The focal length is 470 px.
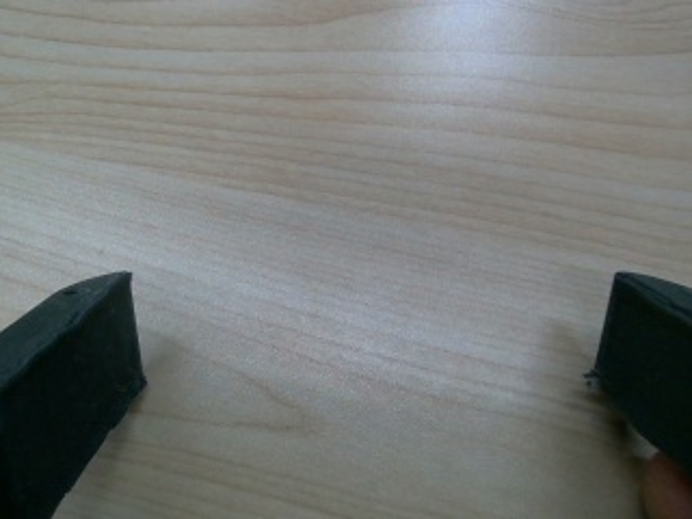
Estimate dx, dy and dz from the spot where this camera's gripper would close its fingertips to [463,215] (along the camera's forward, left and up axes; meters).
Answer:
(0.002, -0.024, 0.017)

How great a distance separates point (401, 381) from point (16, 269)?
0.090m

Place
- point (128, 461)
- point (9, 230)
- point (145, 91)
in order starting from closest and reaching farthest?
1. point (128, 461)
2. point (9, 230)
3. point (145, 91)

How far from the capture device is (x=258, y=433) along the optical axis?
9.1 cm

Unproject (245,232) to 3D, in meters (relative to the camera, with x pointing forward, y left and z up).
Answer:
(0.110, 0.024, 0.006)

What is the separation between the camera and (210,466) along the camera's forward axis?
0.288 feet

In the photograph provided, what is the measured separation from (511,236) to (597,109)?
5.0cm

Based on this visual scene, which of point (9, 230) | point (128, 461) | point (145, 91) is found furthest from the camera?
point (145, 91)

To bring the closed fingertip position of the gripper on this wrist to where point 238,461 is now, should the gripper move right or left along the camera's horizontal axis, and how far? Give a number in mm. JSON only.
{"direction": "left", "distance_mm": 25}

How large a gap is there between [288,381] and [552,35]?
12.8cm

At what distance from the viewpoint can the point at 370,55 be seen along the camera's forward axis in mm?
138

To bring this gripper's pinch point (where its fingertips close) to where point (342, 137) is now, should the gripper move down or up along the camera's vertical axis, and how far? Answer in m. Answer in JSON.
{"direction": "up", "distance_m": 0.039}

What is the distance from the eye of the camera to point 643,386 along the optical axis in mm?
75

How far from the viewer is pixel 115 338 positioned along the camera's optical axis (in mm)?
74

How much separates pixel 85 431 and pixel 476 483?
0.068m

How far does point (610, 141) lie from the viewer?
0.412ft

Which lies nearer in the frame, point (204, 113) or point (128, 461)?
point (128, 461)

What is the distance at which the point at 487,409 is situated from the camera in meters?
0.094

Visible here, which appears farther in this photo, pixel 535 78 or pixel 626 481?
pixel 535 78

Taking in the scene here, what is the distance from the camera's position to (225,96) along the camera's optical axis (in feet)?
0.424

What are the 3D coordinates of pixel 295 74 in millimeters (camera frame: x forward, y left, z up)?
(134, 15, 53)

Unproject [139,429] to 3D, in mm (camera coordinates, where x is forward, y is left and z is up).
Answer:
(90, 40, -33)

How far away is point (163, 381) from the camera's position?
0.095m

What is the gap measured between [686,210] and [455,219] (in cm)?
5.7

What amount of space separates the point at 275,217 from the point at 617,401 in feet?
0.257

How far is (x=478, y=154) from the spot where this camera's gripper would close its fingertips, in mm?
46

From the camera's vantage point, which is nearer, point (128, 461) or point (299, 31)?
point (128, 461)
